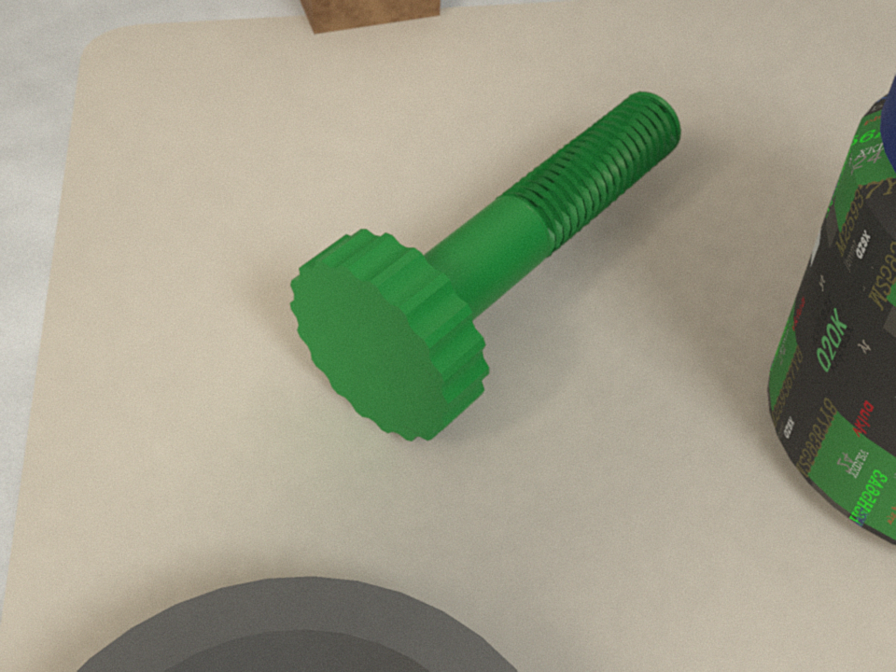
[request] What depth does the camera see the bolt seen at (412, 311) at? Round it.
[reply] 0.23 m
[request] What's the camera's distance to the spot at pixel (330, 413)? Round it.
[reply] 0.26 m
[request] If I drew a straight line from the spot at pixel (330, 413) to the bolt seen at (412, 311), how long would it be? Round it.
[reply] 0.05 m
